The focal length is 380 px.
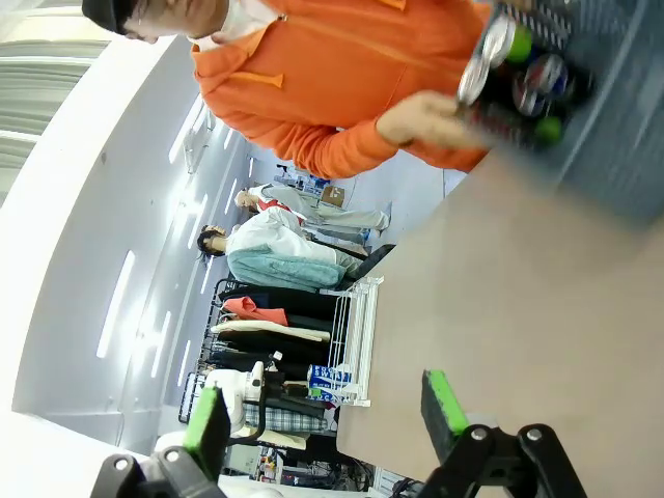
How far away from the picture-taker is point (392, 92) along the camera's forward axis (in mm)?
560

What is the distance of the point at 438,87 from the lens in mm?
541

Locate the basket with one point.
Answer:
[623, 62]

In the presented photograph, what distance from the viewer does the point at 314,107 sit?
59.7 cm

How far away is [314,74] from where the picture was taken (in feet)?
1.813

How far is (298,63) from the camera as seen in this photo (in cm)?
54.5

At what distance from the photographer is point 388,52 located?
515 mm
